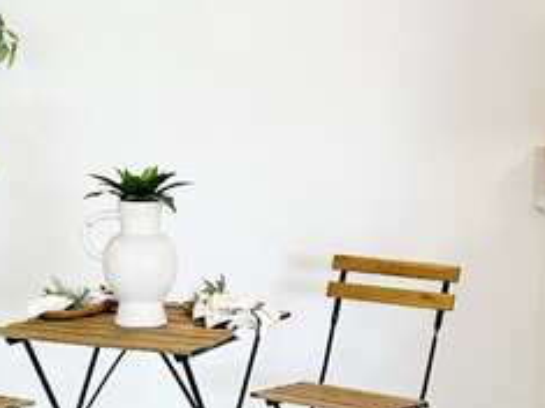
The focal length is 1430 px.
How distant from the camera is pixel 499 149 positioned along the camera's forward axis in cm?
504

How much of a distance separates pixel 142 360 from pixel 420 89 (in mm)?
1356

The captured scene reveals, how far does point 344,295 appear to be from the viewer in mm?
4413

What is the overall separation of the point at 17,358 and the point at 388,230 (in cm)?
138

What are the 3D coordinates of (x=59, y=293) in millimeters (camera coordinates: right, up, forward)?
(-573, -239, 3812)

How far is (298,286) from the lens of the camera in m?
5.05

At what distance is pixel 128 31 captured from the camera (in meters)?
4.96

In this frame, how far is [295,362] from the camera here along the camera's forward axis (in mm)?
5056

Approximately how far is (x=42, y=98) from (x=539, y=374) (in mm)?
1985

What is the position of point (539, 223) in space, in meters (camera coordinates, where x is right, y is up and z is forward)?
(0.92, -0.07, 5.06)

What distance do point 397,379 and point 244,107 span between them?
3.60 ft

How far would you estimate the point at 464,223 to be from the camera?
199 inches

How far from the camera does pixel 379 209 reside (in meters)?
5.04

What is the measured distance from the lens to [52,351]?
4978 millimetres

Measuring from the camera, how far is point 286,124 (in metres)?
5.01

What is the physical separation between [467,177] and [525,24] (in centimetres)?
56

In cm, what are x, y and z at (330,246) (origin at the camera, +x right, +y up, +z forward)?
(20, -15, 504)

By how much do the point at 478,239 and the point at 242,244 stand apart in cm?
82
